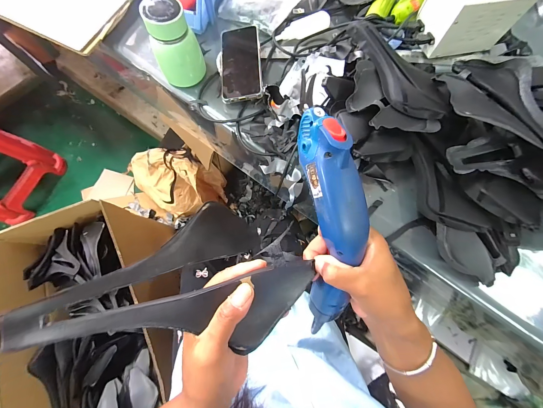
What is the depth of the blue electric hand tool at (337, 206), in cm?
22.3
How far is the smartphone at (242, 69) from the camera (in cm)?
45.0
